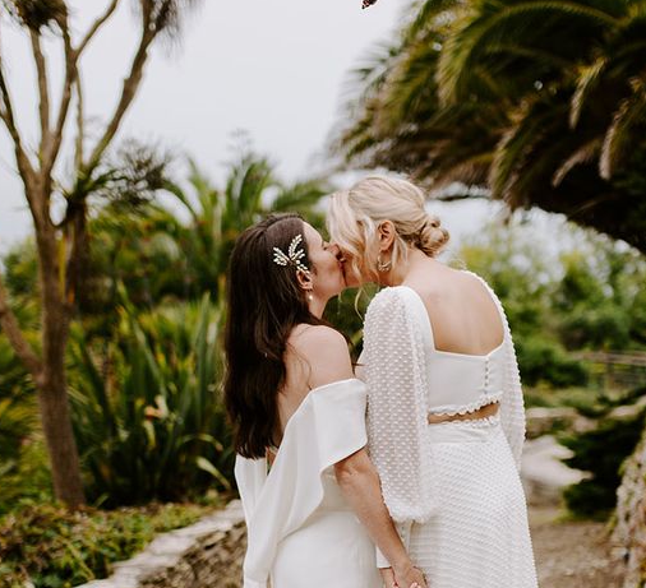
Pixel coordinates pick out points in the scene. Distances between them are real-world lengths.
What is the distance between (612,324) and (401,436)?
21.6 meters

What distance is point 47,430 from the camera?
692cm

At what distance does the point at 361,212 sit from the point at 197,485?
5.80m

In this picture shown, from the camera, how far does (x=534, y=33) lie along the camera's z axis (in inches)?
340

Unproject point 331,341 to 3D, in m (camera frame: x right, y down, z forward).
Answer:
(0.02, 0.14, 2.85)

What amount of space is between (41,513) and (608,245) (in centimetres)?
2087

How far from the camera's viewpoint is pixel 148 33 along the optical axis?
7.03 m

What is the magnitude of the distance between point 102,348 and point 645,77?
540cm

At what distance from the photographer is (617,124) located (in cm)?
770

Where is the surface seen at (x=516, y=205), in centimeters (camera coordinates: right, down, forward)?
(176, -80, 900)

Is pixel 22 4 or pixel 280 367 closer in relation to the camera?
pixel 280 367

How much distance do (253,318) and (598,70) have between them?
5.49 metres

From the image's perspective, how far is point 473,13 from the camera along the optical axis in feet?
26.2

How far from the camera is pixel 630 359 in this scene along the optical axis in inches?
736

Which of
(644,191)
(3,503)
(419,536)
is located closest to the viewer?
(419,536)

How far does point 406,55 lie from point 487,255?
17.7 meters

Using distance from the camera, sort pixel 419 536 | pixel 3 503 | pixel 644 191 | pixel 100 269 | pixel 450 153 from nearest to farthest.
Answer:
pixel 419 536 → pixel 3 503 → pixel 644 191 → pixel 450 153 → pixel 100 269

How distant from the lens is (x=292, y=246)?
2997 millimetres

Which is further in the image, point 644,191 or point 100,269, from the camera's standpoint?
point 100,269

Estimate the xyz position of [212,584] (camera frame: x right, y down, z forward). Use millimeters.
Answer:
(-778, 2051, 6949)

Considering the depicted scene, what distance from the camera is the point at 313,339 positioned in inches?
112

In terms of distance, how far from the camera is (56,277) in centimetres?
689

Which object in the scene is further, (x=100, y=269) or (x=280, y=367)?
(x=100, y=269)
